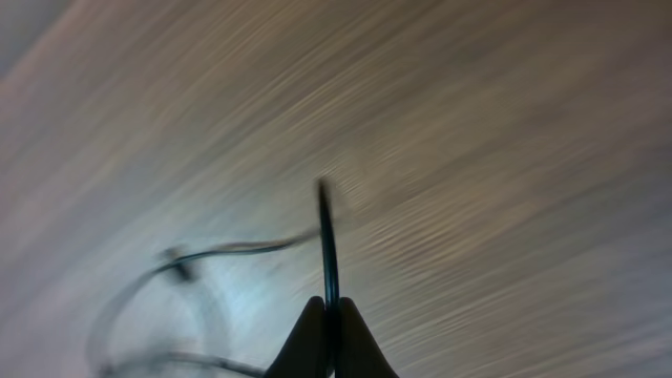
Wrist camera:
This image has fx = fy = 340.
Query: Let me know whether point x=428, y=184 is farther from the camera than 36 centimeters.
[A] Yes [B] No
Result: B
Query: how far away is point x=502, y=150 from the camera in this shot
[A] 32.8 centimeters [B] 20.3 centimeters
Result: B
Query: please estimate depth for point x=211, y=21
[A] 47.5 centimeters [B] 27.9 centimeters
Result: B
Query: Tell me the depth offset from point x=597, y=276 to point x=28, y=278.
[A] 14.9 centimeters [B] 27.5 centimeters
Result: A
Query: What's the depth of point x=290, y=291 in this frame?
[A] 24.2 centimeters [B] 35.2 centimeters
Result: A
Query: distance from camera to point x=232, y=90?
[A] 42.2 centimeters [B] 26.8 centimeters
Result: B
